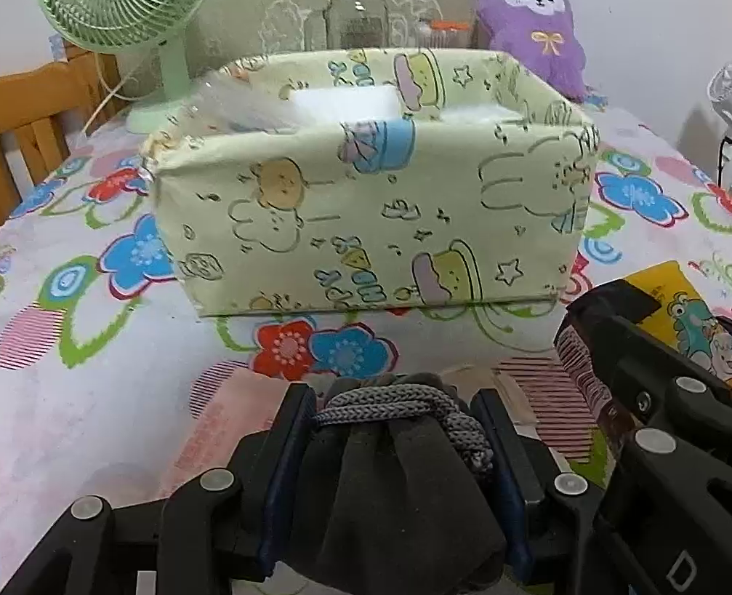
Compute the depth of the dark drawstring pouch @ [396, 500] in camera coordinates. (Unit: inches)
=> 3.3 inches
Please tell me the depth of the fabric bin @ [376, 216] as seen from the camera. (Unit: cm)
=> 18.4 centimeters
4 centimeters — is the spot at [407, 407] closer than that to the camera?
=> no
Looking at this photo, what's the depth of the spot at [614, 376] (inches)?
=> 3.8 inches
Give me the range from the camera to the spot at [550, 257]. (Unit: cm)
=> 20.1 centimeters
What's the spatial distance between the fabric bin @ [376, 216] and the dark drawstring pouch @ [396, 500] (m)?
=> 0.125 meters
